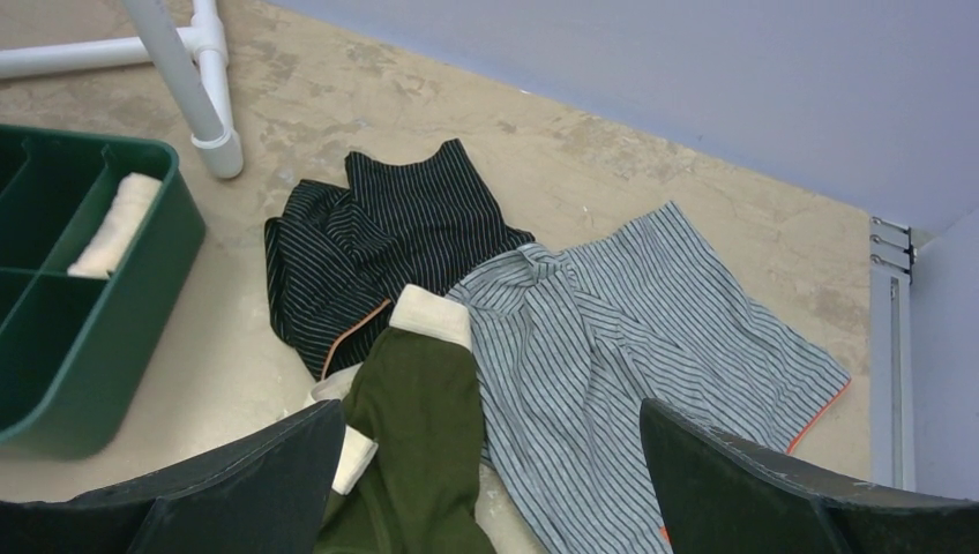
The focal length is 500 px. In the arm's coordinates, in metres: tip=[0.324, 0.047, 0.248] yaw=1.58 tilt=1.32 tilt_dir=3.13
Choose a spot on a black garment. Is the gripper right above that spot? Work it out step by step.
Black garment: at (405, 230)
Where the gripper would land: (466, 521)
Offset right in the picture: about -0.059 m
Offset up in the picture: about 0.235 m
Picture right, in the arm's axes = (cos(yaw), sin(yaw)) = (cos(1.58), sin(1.58)) = (-0.009, 1.000)
Picture up, in the arm's axes = (-sin(yaw), cos(yaw)) = (-1.000, -0.009)
Move = offset right * picture right + offset up * picture up = -0.059 * (-0.009, 1.000) + 0.235 * (-1.000, -0.009) = (-0.234, -0.061) m
Goal = tip + move = (0.324, 0.047) + (-0.234, -0.061) = (0.090, -0.014) m
Length of the move = sqrt((-0.234)^2 + (-0.061)^2) = 0.242 m
Lined up (within 0.02 m)? 0.242 >= 0.02, so no
